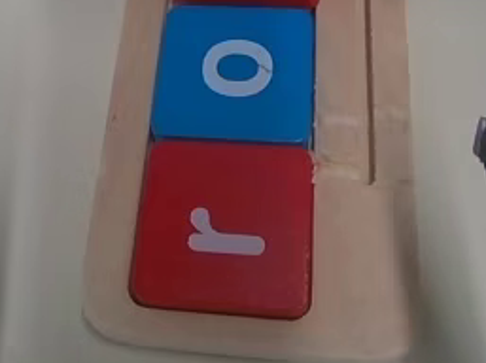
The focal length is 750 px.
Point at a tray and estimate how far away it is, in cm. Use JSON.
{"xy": [375, 244], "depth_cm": 12.0}
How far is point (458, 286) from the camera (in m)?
0.12
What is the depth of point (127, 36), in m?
0.15
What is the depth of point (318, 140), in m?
0.13
